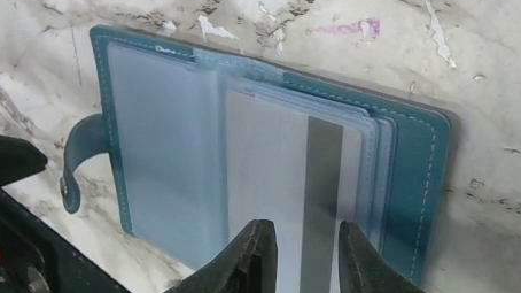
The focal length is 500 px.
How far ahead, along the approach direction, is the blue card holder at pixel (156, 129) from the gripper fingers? around 6.2 cm
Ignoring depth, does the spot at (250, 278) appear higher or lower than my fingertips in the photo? lower
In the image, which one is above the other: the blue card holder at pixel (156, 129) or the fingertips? the blue card holder at pixel (156, 129)
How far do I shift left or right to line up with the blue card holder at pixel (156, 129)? left by 6.3 cm
